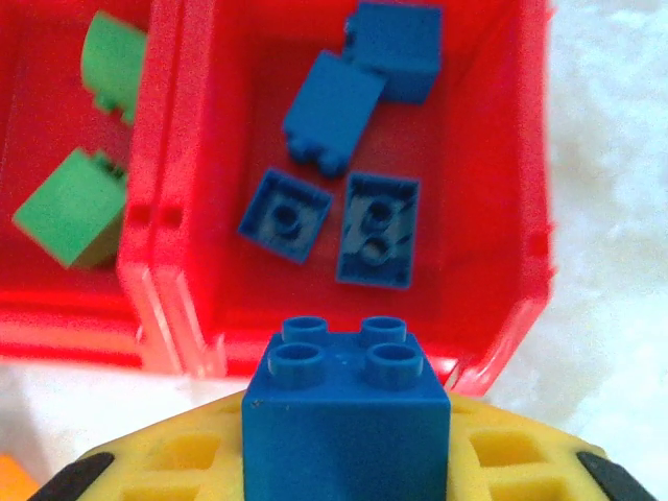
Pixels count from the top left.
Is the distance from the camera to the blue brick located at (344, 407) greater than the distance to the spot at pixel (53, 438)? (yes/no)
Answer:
no
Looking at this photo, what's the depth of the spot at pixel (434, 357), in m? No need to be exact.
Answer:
around 0.15 metres
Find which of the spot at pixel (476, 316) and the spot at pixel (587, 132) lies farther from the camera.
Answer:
the spot at pixel (587, 132)
